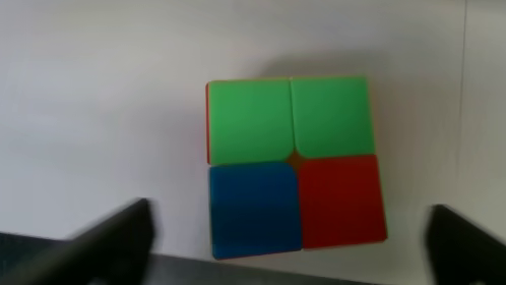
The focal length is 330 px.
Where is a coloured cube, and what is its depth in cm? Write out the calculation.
Position in the image: (331, 120)
Edge pixels: (330, 78), (335, 156)
Apparent size = √((335 − 330)² + (156 − 78)²) = 78 px
Real size ≈ 2.6 cm
Depth = focal length × real size / apparent size = 330 × 2.6 / 78 = 11.0 cm
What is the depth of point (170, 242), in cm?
13.7
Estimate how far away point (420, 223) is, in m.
0.152
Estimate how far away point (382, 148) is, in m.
0.156
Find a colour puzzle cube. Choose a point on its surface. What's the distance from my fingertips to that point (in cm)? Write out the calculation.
Where the fingertips would meet: at (291, 207), depth ≈ 9.9 cm
Colour puzzle cube: at (296, 198), depth ≈ 10.0 cm
Forward = object depth − fingertip depth = 10.0 − 9.9 = 0.1 cm
Right of the fingertips ≈ 0.1 cm
Down from the fingertips ≈ -0.2 cm
Total distance = √(forward² + right² + down²) = √(0.1² + 0.1² + (-0.2)²) = 0.2 cm
